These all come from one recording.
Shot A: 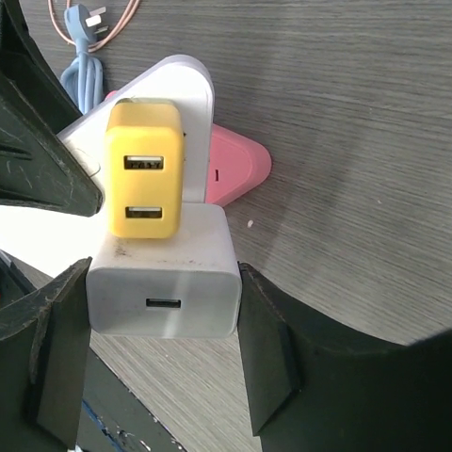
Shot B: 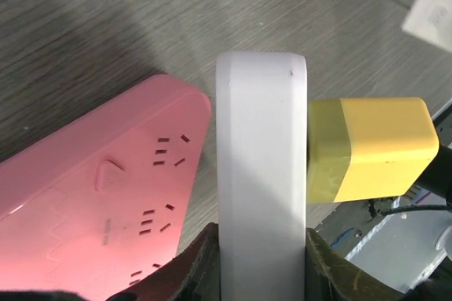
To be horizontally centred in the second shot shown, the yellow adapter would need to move left.
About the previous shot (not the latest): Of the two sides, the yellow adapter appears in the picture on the left.
